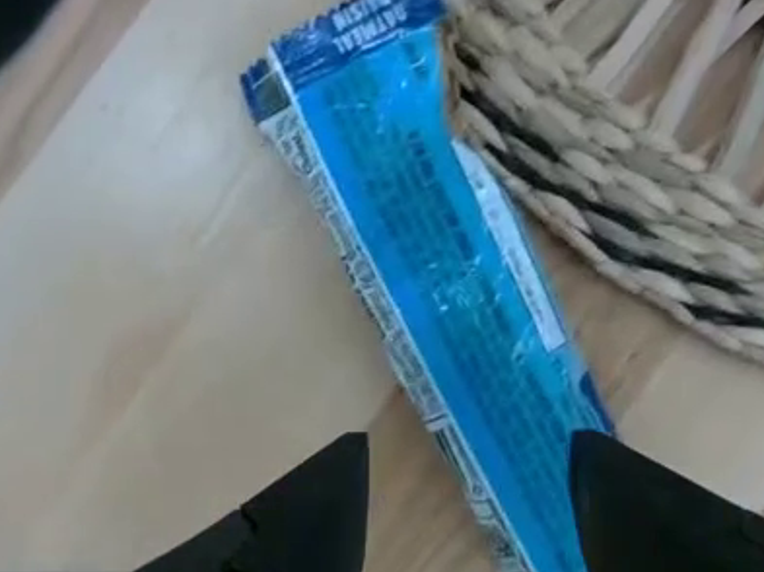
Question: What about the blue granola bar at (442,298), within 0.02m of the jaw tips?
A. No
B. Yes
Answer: A

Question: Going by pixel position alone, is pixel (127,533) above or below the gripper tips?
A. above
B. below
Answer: B

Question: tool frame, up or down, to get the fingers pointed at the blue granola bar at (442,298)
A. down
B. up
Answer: B

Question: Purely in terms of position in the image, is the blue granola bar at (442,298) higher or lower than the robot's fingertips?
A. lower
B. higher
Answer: B

